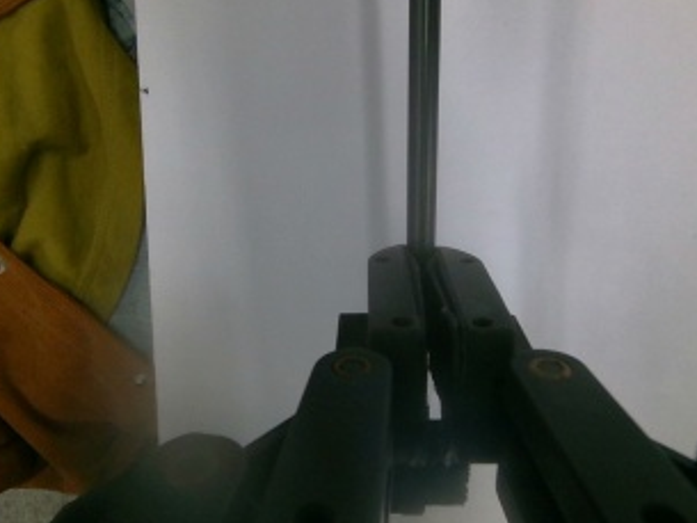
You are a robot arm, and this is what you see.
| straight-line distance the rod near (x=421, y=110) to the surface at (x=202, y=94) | 0.107 meters |
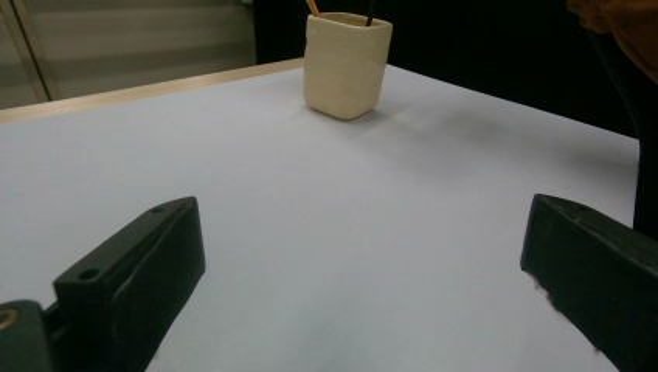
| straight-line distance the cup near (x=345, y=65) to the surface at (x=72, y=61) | 1.315 meters |
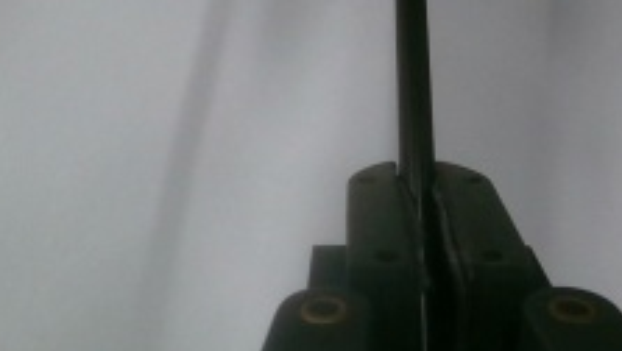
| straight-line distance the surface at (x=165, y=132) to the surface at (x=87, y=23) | 0.039 meters |
